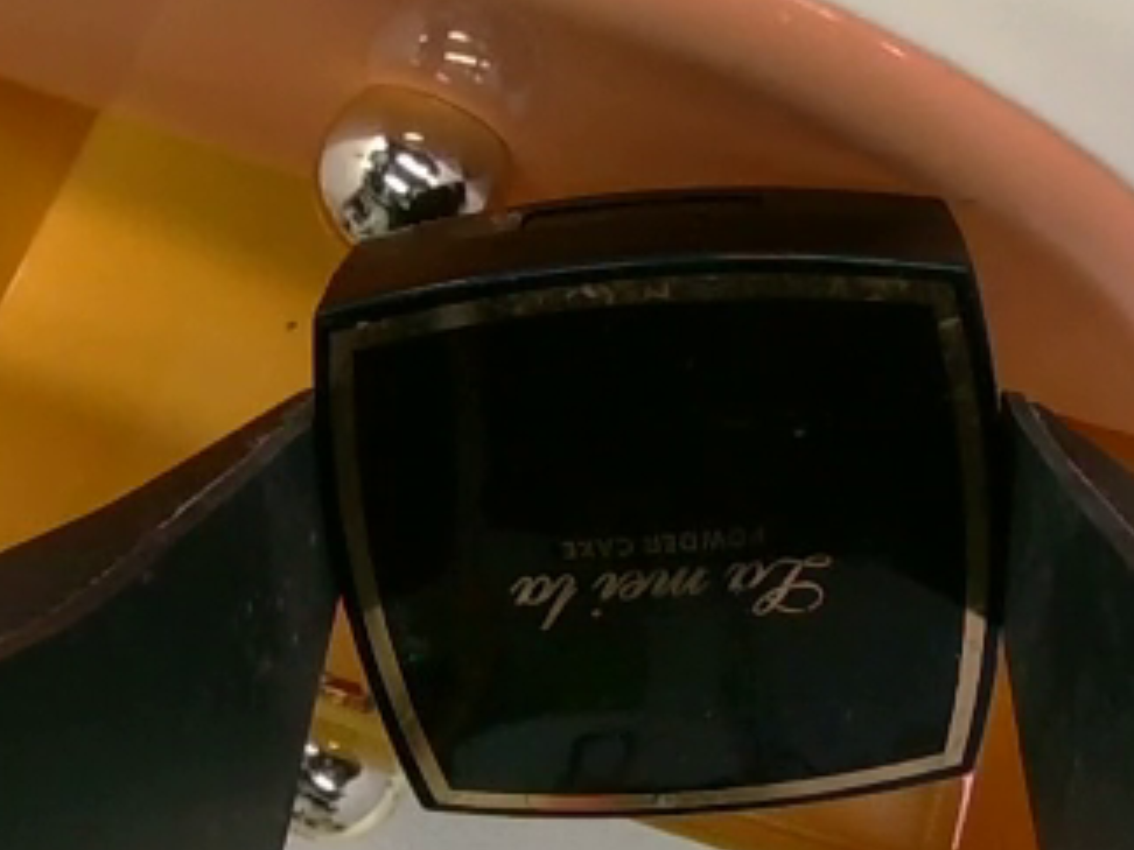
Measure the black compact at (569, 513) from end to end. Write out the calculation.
Real size ≈ 6.5 cm
Edge pixels: (334, 535), (993, 475)
Apparent size = √((993 − 334)² + (535 − 475)²) = 662 px
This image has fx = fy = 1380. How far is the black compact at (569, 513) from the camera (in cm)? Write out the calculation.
Distance = focal length × real size / apparent size = 1380 × 6.5 / 662 = 13.5 cm
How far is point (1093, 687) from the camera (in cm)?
11.0
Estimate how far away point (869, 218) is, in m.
0.137
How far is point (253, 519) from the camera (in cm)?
11.7
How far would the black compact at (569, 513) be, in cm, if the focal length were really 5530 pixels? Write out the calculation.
Distance = focal length × real size / apparent size = 5530 × 6.5 / 662 = 54.3 cm
